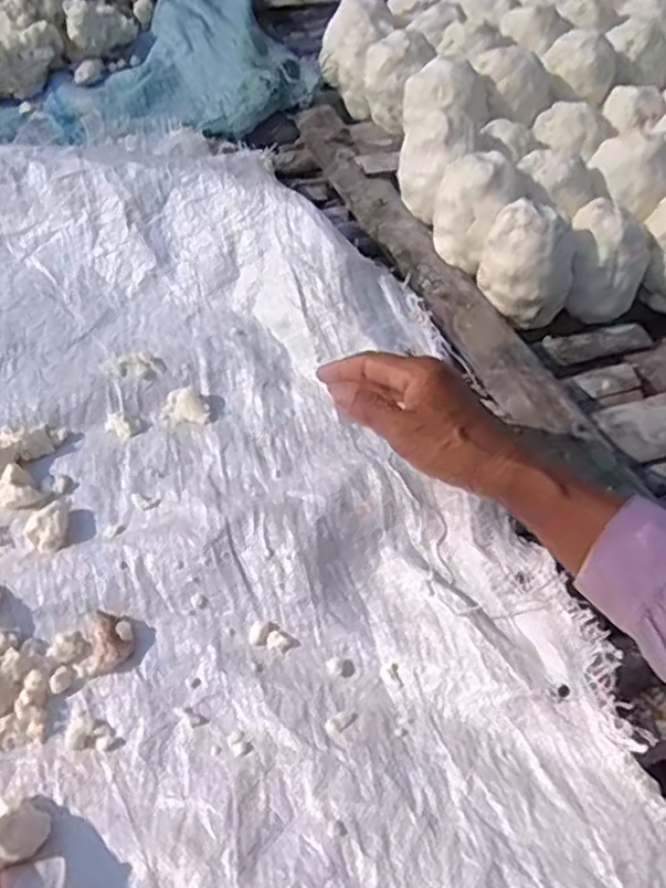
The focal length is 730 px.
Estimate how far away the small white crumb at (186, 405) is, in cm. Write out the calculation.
Endpoints: (163, 407), (210, 408)
Real size ≈ 4.4 cm
Size in pixels = sqrt((210 - 163)^2 + (408 - 407)^2) = 47 px
Distance from the camera = focal length * real size / size in pixels = 730 * 4.4 / 47 = 68.3 cm
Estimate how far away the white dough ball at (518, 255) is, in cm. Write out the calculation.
Endpoints: (524, 198), (524, 330)
Real size ≈ 11.9 cm
Size in pixels = 330 - 198 = 132 px
Distance from the camera = focal length * real size / size in pixels = 730 * 11.9 / 132 = 65.8 cm
